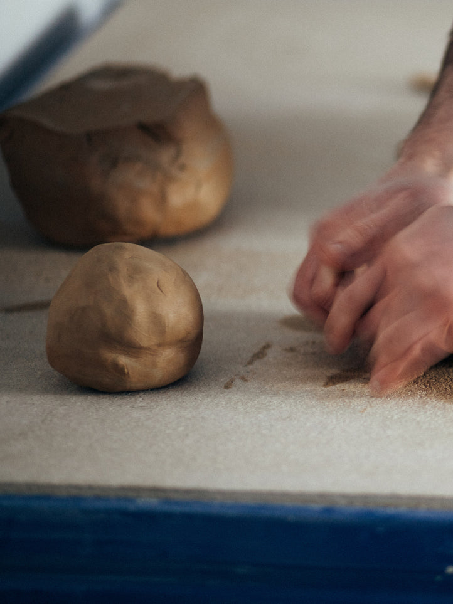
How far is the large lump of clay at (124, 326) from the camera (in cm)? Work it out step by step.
Endpoints: (48, 317), (203, 317)
Physical span ≈ 10.9 cm
Span in the image = 203 - 48 = 155 px
Focal length ≈ 2070 px
Depth = focal length * physical span / span in the image = 2070 * 10.9 / 155 = 145.6 cm
